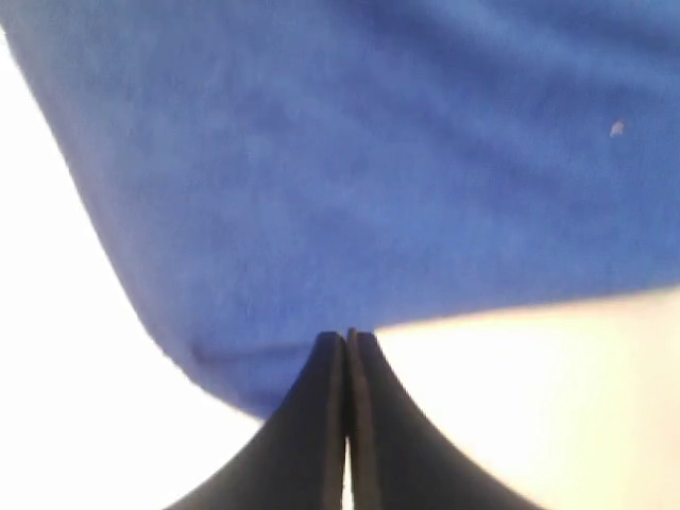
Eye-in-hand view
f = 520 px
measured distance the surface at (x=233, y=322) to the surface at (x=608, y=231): 160 millimeters.
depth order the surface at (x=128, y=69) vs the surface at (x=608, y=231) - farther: The surface at (x=608, y=231).
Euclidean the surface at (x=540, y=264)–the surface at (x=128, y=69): 177 millimeters.
